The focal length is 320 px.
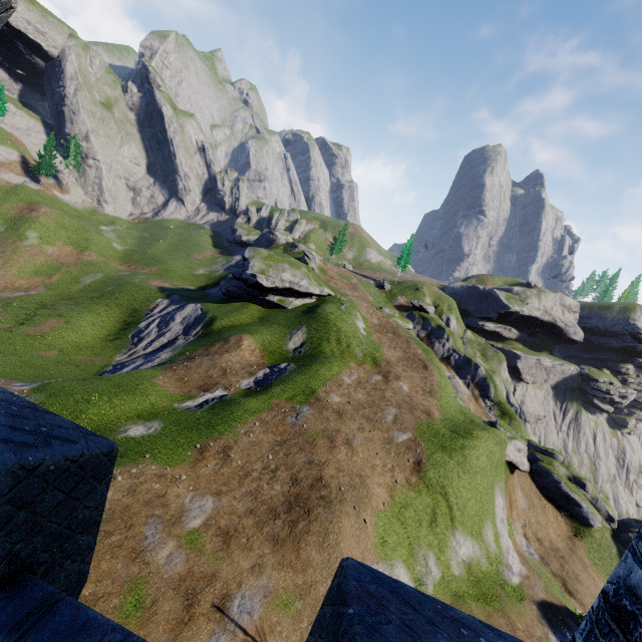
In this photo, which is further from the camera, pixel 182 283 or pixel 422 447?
pixel 182 283

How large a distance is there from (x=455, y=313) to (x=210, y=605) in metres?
61.0

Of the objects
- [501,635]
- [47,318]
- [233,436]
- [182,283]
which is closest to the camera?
[501,635]

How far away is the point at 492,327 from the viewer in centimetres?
6359

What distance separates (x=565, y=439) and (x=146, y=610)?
253 feet

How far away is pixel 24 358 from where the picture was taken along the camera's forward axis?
1251 inches

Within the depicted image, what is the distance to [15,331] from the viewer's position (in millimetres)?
35812

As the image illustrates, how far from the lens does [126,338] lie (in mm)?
40656

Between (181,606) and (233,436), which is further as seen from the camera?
(233,436)

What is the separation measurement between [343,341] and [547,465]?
995 inches

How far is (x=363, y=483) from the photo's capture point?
64.5 feet

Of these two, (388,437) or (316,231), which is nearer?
(388,437)

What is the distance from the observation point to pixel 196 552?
14.3m

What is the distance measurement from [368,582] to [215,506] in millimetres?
18098

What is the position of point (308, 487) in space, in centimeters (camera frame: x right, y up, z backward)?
(-72, -958, -1852)

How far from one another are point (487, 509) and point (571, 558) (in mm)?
12238

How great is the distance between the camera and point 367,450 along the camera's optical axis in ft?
75.2

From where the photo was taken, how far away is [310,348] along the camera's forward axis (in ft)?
115

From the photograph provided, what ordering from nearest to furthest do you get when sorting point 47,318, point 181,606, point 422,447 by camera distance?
point 181,606 < point 422,447 < point 47,318

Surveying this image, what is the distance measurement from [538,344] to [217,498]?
240ft

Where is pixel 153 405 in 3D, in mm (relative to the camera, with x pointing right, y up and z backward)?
(-12569, -6379, -24156)

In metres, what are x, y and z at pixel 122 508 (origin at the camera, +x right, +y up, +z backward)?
(-9.29, -8.77, -15.05)

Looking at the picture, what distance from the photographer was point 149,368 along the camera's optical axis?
97.0 feet
